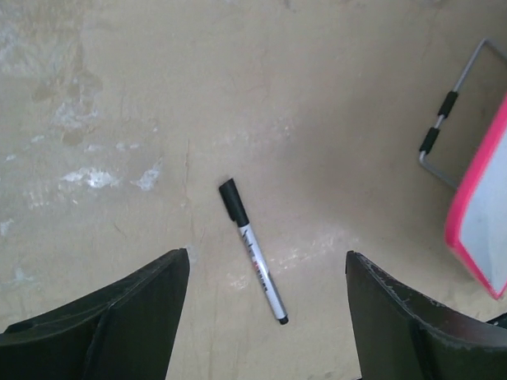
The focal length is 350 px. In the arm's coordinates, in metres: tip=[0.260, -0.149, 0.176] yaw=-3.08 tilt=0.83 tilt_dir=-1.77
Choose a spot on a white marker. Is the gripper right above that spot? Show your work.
White marker: at (229, 191)
Going straight down, the gripper lands at: (221, 219)
Error right in the image ≈ 0.007 m
Error up in the image ≈ 0.025 m
Image right, in the arm's axes = (cos(yaw), sin(yaw)) = (cos(-3.08), sin(-3.08)) = (-0.998, -0.062)
Image up, in the arm's axes = (-sin(yaw), cos(yaw)) = (0.062, -0.998)
Move = error right × image right + error up × image up = 0.007 × (-0.998, -0.062) + 0.025 × (0.062, -0.998) = (-0.005, -0.025) m
New position = tip + move = (0.260, -0.149) + (-0.005, -0.025) = (0.255, -0.174) m
Distance to move = √((-0.005)² + (-0.025)²) = 0.025 m
Lined up (within 0.02 m)? 0.025 ≥ 0.02, so no
